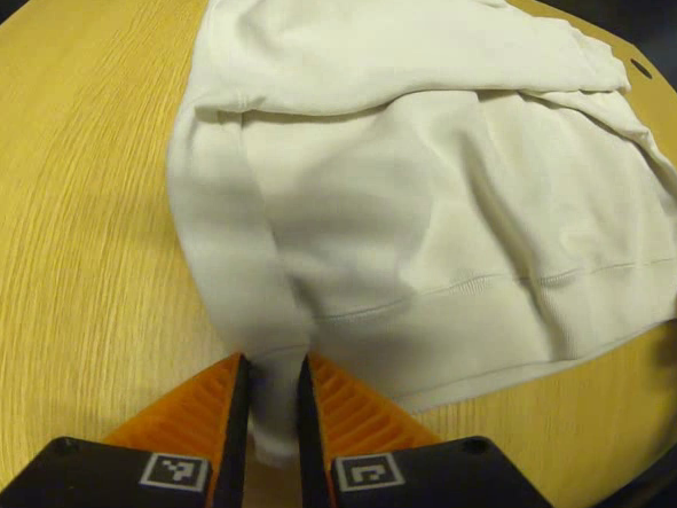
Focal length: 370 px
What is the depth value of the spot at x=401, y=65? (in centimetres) 20.1 cm
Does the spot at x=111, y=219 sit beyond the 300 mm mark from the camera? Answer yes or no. No
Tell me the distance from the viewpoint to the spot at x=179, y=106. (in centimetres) 16.7 cm
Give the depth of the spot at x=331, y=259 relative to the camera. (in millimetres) 152 mm
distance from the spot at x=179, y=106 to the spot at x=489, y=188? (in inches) 6.7 in
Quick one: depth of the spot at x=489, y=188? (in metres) 0.174 m
